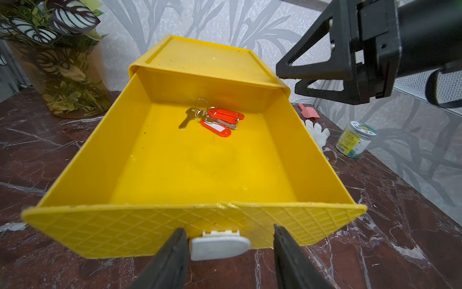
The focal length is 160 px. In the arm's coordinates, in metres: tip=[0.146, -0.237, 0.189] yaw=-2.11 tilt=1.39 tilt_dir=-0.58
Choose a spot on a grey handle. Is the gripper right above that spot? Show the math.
Grey handle: pixel (220, 246)
Where the gripper would land: (227, 240)
Error right in the picture ≈ -0.004 m
Error up in the picture ≈ -0.001 m
Picture right, in the arm's axes = (cos(yaw), sin(yaw)) = (cos(-2.11), sin(-2.11)) = (-0.513, -0.858)
Picture up, in the arm's axes = (-sin(yaw), cos(yaw)) = (0.858, -0.513)
Move = error right · picture right + error up · picture up = -0.004 · (-0.513, -0.858) + (-0.001) · (0.858, -0.513) = (0.001, 0.004) m
New position = tip + move = (0.146, -0.237) + (0.001, 0.004) = (0.147, -0.233) m
Distance to move = √(0.001² + 0.004²) = 0.004 m
Lined up (within 0.02 m)? 0.004 < 0.02, so yes
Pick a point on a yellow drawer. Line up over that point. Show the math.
Yellow drawer: pixel (175, 225)
Where the gripper would land: (227, 240)
Error right in the picture ≈ -0.032 m
Error up in the picture ≈ 0.003 m
Picture right, in the arm's axes = (cos(yaw), sin(yaw)) = (cos(-2.11), sin(-2.11)) = (-0.513, -0.858)
Picture up, in the arm's axes = (-sin(yaw), cos(yaw)) = (0.858, -0.513)
Move = error right · picture right + error up · picture up = -0.032 · (-0.513, -0.858) + 0.003 · (0.858, -0.513) = (0.019, 0.026) m
New position = tip + move = (0.146, -0.237) + (0.019, 0.026) = (0.165, -0.211) m
Distance to move = √(0.019² + 0.026²) = 0.032 m
Lined up already (within 0.02 m)? 0.032 ≥ 0.02, so no
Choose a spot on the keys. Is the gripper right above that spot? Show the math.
Keys: pixel (214, 118)
Where the gripper would land: (227, 240)
Error right in the picture ≈ -0.016 m
Error up in the picture ≈ 0.164 m
Picture right, in the arm's axes = (cos(yaw), sin(yaw)) = (cos(-2.11), sin(-2.11)) = (-0.513, -0.858)
Picture up, in the arm's axes = (-sin(yaw), cos(yaw)) = (0.858, -0.513)
Move = error right · picture right + error up · picture up = -0.016 · (-0.513, -0.858) + 0.164 · (0.858, -0.513) = (0.149, -0.070) m
New position = tip + move = (0.146, -0.237) + (0.149, -0.070) = (0.295, -0.307) m
Distance to move = √(0.149² + (-0.070)²) = 0.165 m
Lined up (within 0.02 m)? 0.165 ≥ 0.02, so no
